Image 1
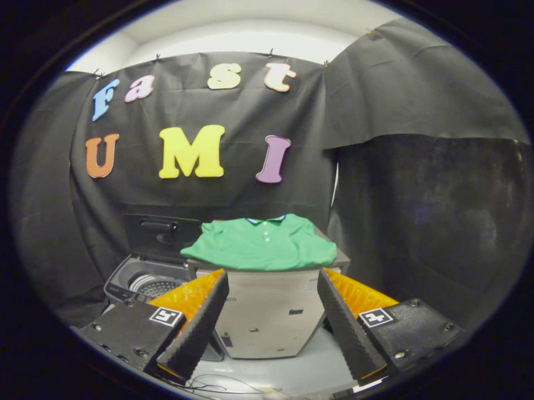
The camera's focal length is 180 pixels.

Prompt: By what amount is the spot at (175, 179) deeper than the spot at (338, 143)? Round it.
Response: The depth gap between the spot at (338, 143) and the farther spot at (175, 179) is 13 centimeters.

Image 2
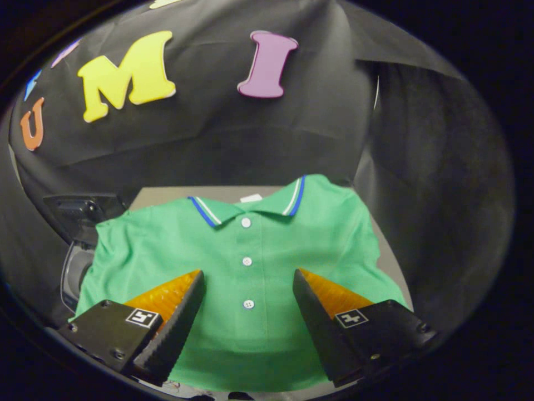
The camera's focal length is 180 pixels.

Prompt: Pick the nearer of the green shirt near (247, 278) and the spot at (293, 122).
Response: Of the green shirt near (247, 278) and the spot at (293, 122), the lower depth value goes to the green shirt near (247, 278).

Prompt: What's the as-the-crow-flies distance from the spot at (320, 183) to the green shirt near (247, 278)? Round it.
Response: Going straight from the spot at (320, 183) to the green shirt near (247, 278) covers 16 centimeters.

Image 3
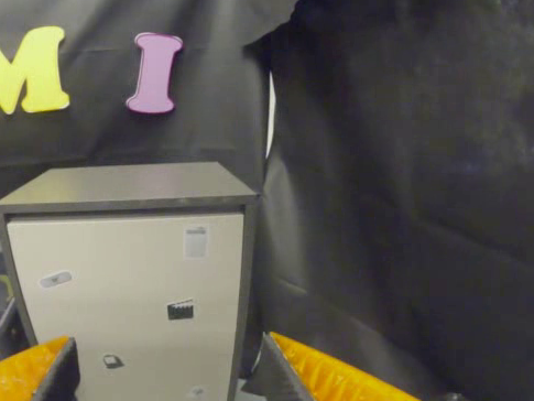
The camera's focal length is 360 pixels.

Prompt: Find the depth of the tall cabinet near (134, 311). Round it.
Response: The tall cabinet near (134, 311) sits 35 centimeters from the camera.

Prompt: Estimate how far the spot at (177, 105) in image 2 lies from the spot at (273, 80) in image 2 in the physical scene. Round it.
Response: The vector from the spot at (273, 80) in image 2 to the spot at (177, 105) in image 2 has a length of 32 centimeters.

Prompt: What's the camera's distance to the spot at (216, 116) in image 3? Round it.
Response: The spot at (216, 116) in image 3 appears at a camera distance of 94 centimeters.

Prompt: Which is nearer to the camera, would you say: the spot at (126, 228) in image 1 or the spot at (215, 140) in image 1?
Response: Weighing the spot at (126, 228) in image 1 against the spot at (215, 140) in image 1 for camera distance, the nearer is the spot at (126, 228) in image 1.

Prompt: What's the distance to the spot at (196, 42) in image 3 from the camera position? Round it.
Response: The z-distance from the camera to the spot at (196, 42) in image 3 is 88 centimeters.

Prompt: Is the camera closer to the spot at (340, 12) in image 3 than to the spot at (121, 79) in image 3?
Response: Yes.

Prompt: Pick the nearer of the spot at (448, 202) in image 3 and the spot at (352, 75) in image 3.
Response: Of the two, the spot at (448, 202) in image 3 and the spot at (352, 75) in image 3, the one nearest the camera is the spot at (448, 202) in image 3.

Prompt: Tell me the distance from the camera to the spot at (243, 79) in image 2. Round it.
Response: Relative to the camera, the spot at (243, 79) in image 2 sits at a depth of 42 centimeters.

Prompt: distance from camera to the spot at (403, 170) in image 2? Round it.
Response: The depth of the spot at (403, 170) in image 2 is 36 centimeters.

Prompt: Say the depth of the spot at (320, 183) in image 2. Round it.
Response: In camera coordinates, the spot at (320, 183) in image 2 has a depth of 22 centimeters.

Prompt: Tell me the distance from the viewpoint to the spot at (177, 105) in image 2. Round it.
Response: The spot at (177, 105) in image 2 sits 44 centimeters from the camera.

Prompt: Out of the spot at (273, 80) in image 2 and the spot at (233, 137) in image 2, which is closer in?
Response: Weighing the spot at (273, 80) in image 2 against the spot at (233, 137) in image 2 for camera distance, the nearer is the spot at (273, 80) in image 2.

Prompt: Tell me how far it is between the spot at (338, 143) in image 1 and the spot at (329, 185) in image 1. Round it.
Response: The spot at (338, 143) in image 1 and the spot at (329, 185) in image 1 are 28 centimeters apart.

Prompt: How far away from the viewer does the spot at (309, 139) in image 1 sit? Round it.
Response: Relative to the camera, the spot at (309, 139) in image 1 sits at a depth of 95 centimeters.

